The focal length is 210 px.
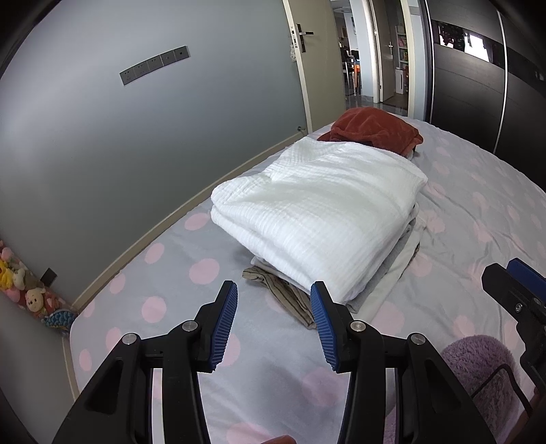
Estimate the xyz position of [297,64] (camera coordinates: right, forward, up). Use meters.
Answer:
(0.190, 1.240, 1.270)

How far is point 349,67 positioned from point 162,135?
343.0cm

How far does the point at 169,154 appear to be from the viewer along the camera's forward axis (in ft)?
3.600

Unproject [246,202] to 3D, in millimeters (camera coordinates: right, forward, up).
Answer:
(-35, 277, 38)

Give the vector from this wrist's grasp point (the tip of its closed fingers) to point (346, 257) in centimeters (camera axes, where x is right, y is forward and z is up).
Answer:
(7.3, 6.7, 0.9)

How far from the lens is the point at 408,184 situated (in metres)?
0.257

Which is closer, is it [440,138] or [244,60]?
[440,138]

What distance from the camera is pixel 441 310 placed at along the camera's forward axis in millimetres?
273

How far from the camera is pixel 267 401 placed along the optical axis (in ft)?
0.800

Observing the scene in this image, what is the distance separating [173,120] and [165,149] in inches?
6.94

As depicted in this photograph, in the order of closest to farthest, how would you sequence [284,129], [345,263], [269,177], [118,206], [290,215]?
[345,263]
[290,215]
[269,177]
[118,206]
[284,129]

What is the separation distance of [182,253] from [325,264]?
391mm

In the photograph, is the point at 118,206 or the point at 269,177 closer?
the point at 269,177

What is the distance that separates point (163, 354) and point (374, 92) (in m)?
3.297

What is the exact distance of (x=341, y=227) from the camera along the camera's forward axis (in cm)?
20.9

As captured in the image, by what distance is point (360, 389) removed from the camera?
46mm

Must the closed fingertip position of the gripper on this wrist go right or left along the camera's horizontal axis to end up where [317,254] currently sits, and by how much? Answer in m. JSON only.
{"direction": "right", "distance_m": 0.044}

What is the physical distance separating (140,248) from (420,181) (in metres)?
1.522

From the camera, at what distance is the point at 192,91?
0.971 meters

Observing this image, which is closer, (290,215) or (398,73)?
(290,215)

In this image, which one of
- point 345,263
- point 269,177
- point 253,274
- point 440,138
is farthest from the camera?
point 440,138

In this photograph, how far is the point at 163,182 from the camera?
1.171 meters

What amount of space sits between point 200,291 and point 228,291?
33.0 cm

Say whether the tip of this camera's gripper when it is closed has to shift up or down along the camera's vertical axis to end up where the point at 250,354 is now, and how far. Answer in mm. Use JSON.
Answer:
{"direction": "down", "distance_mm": 166}

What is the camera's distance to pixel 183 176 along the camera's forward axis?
124.8cm

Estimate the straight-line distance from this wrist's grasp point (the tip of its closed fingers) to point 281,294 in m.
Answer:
0.216

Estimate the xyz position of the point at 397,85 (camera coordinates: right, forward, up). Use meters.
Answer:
(2.247, 2.649, 2.623)
